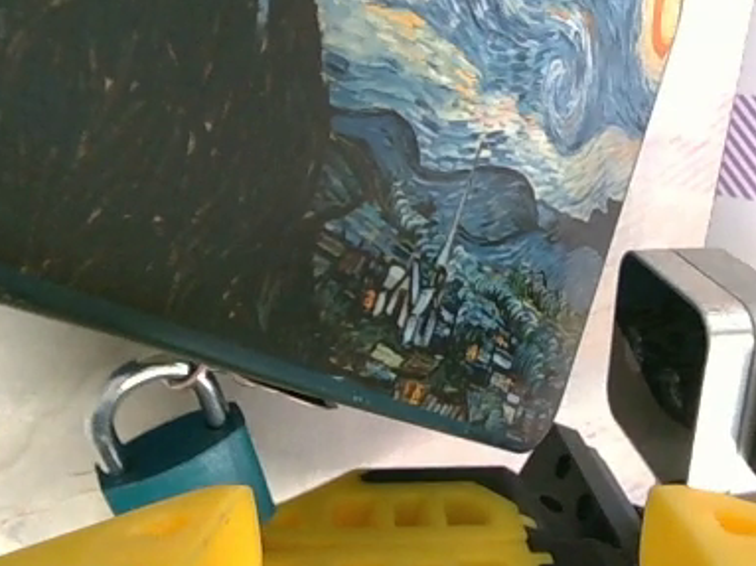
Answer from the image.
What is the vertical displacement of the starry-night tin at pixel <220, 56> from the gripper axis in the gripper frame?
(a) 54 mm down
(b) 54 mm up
b
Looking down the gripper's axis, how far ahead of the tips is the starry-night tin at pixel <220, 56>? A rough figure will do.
12 mm.
